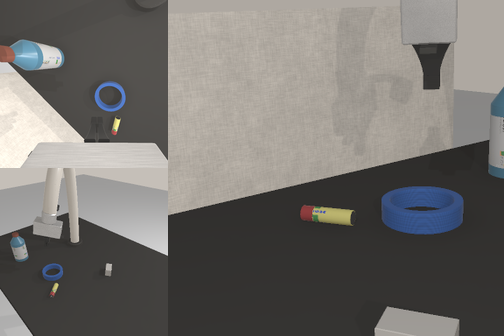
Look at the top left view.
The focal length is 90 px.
(1) Specify the displacement of the fingertips to the battery at <116, 125>, resolved along the gripper's left-right, up-down and forward-back axes. Report lengths in inches.
Solution: Roughly 2.6 inches right, 4.4 inches down and 4.9 inches forward.
(2) To reach the bottle at <30, 55>, how far do I go left or right, up or down, forward or back? Report lengths in inches.
Solution: Move 5.6 inches left, 4.4 inches up and 2.7 inches forward.
(3) What forward advance puts the fingertips level with the roll of tape at <107, 106>? Report lengths in inches.
Solution: 5.4 inches.
